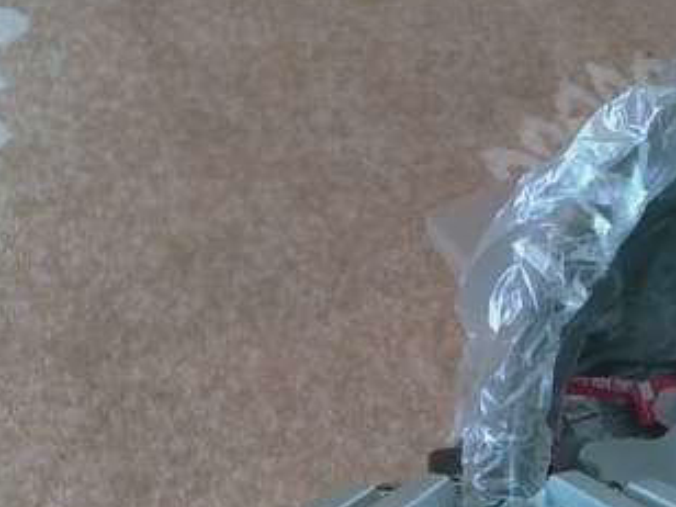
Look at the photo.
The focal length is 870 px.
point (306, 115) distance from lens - 61.2 centimeters
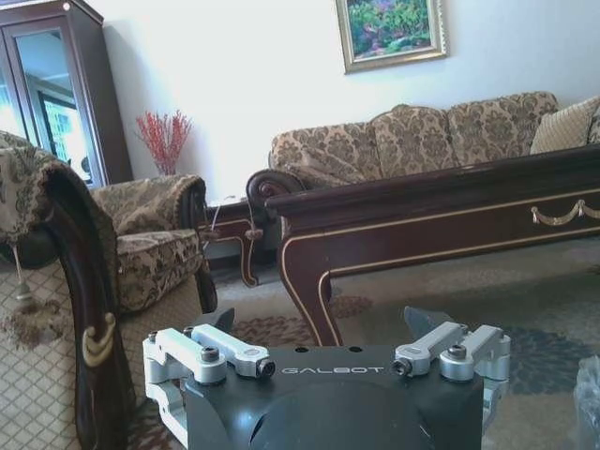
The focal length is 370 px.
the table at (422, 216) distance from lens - 87.0 centimeters
